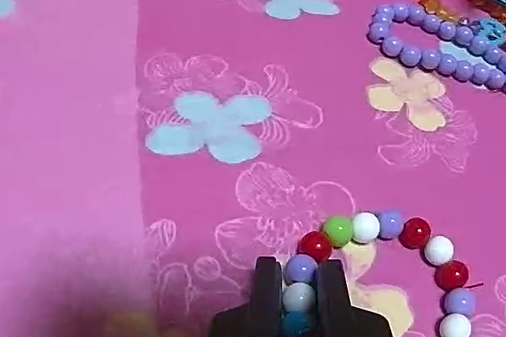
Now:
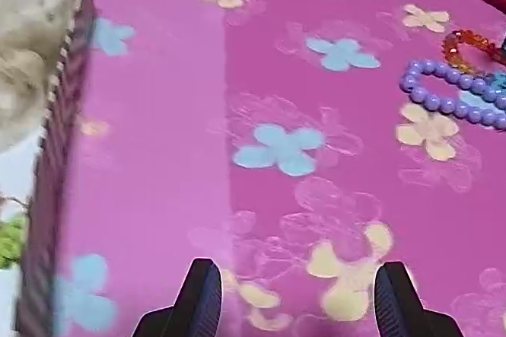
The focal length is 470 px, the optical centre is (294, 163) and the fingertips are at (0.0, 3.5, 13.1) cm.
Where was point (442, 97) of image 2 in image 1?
[422, 49]
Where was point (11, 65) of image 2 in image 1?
out of view
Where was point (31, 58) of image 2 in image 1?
out of view
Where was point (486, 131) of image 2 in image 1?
[478, 92]
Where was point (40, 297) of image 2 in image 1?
out of view
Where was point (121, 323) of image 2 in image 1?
out of view
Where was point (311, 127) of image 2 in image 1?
[252, 94]
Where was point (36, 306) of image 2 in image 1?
out of view
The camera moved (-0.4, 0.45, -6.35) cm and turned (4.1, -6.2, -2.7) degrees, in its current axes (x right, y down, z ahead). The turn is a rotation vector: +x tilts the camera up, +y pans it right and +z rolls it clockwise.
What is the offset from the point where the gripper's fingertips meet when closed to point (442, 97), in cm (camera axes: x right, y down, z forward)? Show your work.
Match in image 1: (422, 49)
Lens distortion: small
Without the rotation = (422, 49) rotated by (-4.1, 6.2, 2.7) degrees = (481, 88)
Shift in x = 481 - 442 = 39 px
Pixels from centre = 481 - 294 = 187 px
Depth = (focal length * move right - pixels from centre * move ahead) / shift = (470 * (-0.4) - 187 * (-6.35)) / 39 = (-188 - (-1187.45)) / 39 = 999.45 / 39 = 25.6 cm
Right of the camera ~ 8.4 cm
Down from the camera ~ -3.7 cm
Offset = (right, down, depth) - fingertips = (8.4, -3.7, 25.6) - (0.0, 3.5, 13.1) = (8.4, -7.2, 12.5) cm
Between the fingers? no
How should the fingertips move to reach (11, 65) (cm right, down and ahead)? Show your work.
Match in image 1: out of view, so can't triangulate
Depth by eye ~ 19.1 cm
Right of the camera ~ -13.5 cm
Down from the camera ~ -4.7 cm
Offset = (right, down, depth) - fingertips = (-13.5, -4.7, 19.1) - (0.0, 3.5, 13.1) = (-13.5, -8.2, 6.0) cm
Between the fingers? no
